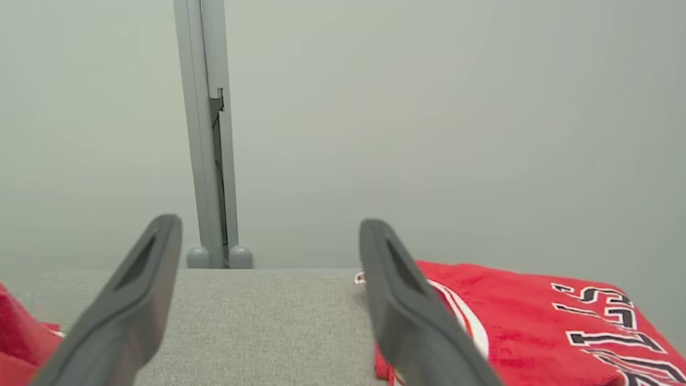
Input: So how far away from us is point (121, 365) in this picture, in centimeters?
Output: ~6.7 centimeters
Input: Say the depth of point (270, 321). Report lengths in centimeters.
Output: ~35.2 centimeters
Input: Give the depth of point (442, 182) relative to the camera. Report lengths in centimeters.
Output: ~70.6 centimeters
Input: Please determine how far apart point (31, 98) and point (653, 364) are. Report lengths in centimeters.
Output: ~76.3 centimeters
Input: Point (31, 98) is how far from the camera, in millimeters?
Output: ~609 millimeters
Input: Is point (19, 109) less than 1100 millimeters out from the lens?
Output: yes
